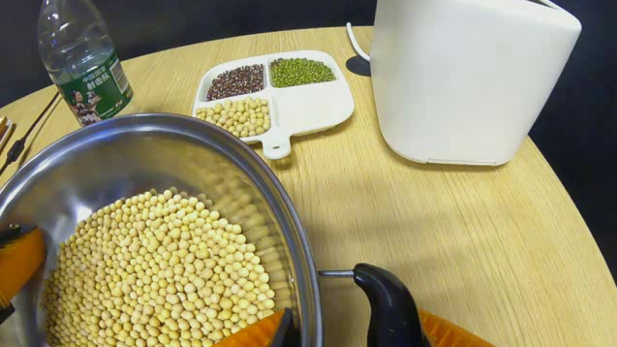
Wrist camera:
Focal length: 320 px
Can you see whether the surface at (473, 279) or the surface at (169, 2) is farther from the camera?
The surface at (169, 2) is deeper.
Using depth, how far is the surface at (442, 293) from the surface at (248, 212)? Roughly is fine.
About 130 millimeters apart.
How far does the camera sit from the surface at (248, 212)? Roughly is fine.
About 187 millimeters.
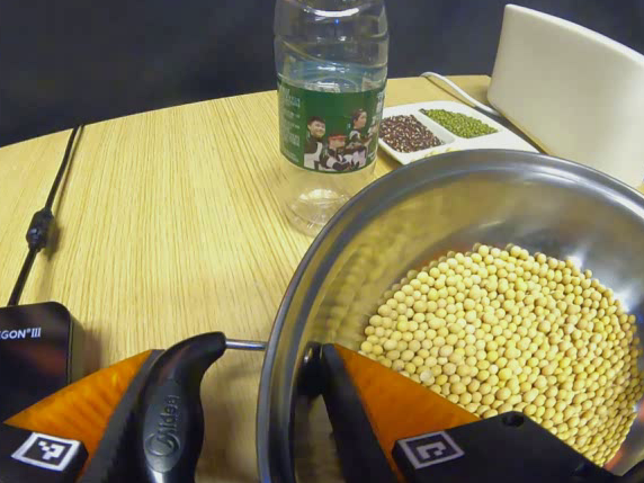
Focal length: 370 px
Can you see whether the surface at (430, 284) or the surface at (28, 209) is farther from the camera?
The surface at (28, 209) is deeper.
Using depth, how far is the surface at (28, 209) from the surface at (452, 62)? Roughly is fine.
About 558 millimeters apart.
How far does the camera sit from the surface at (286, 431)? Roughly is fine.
About 94 millimeters.
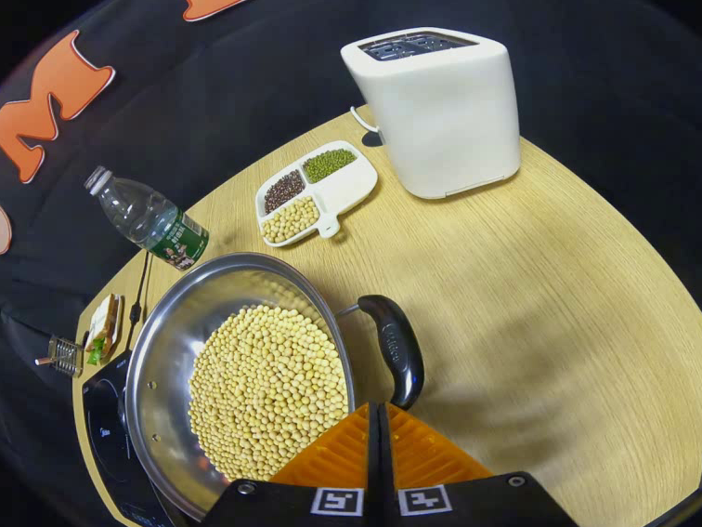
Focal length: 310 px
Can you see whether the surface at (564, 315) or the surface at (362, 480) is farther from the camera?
The surface at (564, 315) is deeper.
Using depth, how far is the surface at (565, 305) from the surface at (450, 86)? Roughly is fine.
About 187 millimeters apart.
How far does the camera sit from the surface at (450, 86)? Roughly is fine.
About 161 millimeters.
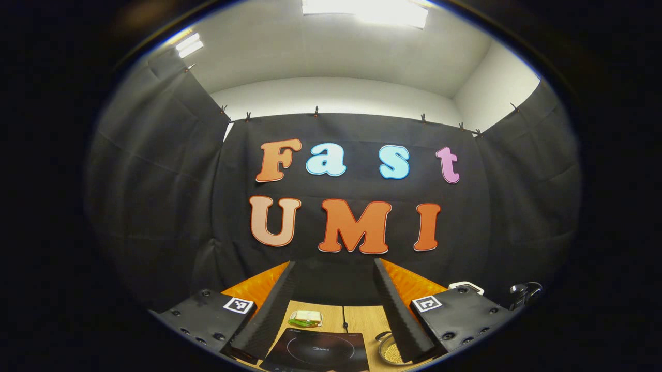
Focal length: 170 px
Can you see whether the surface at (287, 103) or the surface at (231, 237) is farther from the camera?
The surface at (287, 103) is deeper.
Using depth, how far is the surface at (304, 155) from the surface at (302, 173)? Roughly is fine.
About 109 millimeters apart.
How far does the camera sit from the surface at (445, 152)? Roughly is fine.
About 795 millimeters.
